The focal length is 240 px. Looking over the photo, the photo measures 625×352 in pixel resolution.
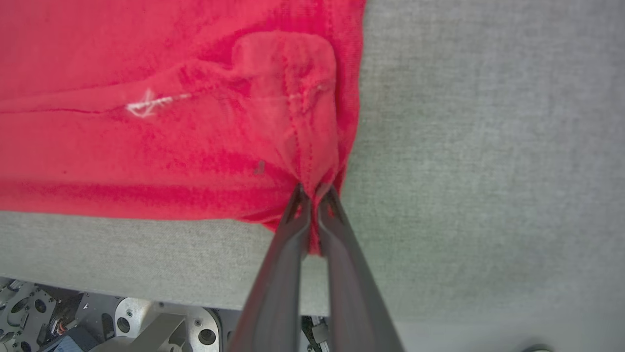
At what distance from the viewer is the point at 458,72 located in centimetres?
9.1

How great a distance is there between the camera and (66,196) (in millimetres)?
119

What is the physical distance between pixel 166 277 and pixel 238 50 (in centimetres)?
12.4

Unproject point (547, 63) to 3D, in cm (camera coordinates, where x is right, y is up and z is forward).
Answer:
(9.2, 4.3, 8.8)

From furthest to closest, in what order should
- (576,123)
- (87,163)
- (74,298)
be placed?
1. (74,298)
2. (87,163)
3. (576,123)

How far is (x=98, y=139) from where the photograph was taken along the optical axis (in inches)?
4.32

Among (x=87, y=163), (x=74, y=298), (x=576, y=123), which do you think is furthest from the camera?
(x=74, y=298)

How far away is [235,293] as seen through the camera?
0.130m

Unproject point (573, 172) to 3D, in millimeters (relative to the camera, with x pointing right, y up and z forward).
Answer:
(112, 0, 96)

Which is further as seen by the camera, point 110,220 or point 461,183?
point 110,220

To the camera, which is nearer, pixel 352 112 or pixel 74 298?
pixel 352 112

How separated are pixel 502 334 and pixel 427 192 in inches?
3.79

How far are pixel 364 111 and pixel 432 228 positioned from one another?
6.1 centimetres

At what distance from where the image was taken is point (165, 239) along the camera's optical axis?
0.122 m

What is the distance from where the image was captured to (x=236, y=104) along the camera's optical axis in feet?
0.328

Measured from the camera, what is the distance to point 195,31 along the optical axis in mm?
95

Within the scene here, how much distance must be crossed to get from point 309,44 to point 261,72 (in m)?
0.021

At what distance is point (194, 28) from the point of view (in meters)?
0.095

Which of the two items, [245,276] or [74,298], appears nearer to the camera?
[245,276]

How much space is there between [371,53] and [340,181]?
52mm

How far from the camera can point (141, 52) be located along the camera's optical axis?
3.88 inches

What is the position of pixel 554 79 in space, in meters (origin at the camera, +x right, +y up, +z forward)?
(0.096, 0.036, 0.089)

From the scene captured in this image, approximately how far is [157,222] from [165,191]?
1.7 centimetres
